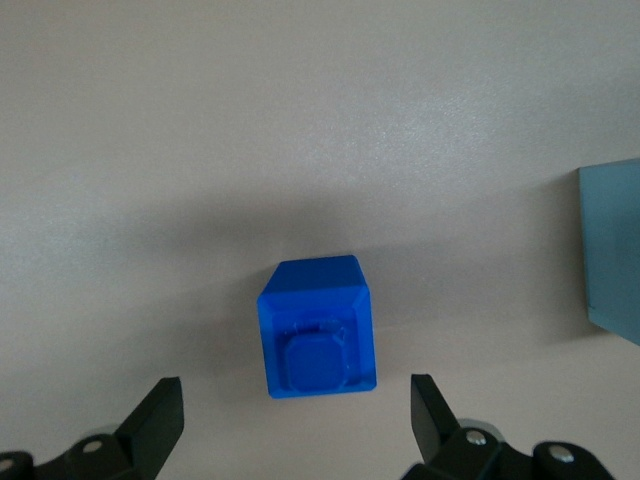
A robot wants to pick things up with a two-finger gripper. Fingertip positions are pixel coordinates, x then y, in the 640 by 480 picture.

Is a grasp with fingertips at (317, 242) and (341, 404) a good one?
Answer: Yes

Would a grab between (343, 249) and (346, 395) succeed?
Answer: Yes

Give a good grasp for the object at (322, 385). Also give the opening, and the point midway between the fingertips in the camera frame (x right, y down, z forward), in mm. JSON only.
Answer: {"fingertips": [[243, 334], [393, 319]], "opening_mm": 69, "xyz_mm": [-3, 39, 176]}

